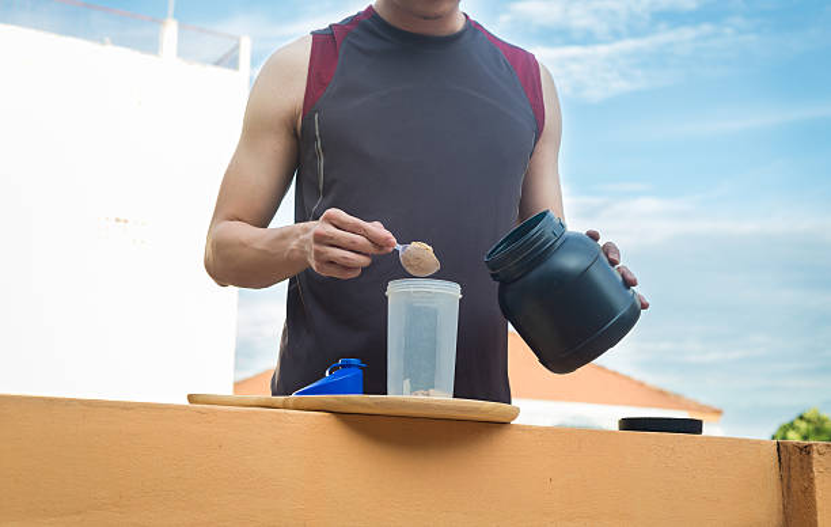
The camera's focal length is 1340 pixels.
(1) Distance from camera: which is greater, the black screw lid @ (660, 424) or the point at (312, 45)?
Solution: point at (312, 45)
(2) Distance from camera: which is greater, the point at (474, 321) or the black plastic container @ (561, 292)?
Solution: point at (474, 321)
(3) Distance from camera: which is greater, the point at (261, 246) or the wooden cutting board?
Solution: point at (261, 246)
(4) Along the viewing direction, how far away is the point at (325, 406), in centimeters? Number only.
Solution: 161
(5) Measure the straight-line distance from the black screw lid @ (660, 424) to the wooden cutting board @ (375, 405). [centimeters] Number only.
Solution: 43
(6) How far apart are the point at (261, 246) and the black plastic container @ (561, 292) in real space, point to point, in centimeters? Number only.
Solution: 49
